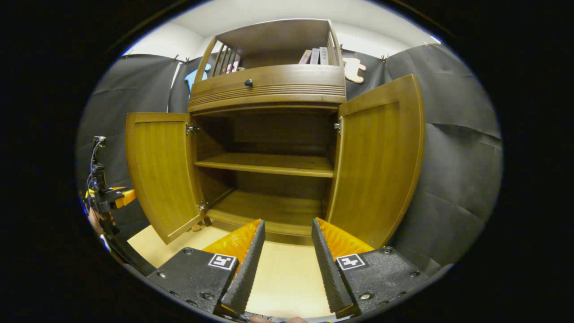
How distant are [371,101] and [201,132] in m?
0.583

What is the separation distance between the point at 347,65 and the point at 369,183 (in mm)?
1193

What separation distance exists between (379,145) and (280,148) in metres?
0.589

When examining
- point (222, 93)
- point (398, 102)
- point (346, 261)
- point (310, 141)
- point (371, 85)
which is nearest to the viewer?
point (346, 261)

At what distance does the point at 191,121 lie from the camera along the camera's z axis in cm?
43.0

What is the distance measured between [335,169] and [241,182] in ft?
2.072

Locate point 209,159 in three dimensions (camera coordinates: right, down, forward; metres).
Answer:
(-0.328, -0.023, 0.538)

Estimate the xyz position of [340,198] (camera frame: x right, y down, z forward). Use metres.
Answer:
(0.148, 0.111, 0.384)

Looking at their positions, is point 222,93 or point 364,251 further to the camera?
point 222,93

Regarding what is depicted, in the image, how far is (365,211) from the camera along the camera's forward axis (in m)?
0.226

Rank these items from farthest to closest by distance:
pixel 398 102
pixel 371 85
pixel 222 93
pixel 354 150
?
pixel 371 85 → pixel 222 93 → pixel 354 150 → pixel 398 102

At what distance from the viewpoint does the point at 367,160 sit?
239mm

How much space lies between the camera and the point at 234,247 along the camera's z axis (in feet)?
0.285

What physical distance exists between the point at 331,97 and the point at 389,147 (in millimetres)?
258

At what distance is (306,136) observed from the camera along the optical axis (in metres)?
0.722

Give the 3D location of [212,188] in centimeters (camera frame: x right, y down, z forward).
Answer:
(-37.5, 13.2, 64.3)

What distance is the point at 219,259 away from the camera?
62mm

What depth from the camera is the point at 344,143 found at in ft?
1.204

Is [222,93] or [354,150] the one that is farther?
[222,93]

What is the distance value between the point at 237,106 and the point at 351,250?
0.457 m

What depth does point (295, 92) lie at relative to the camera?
35.5 centimetres

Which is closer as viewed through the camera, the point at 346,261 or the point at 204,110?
the point at 346,261

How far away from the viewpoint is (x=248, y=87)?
1.199ft
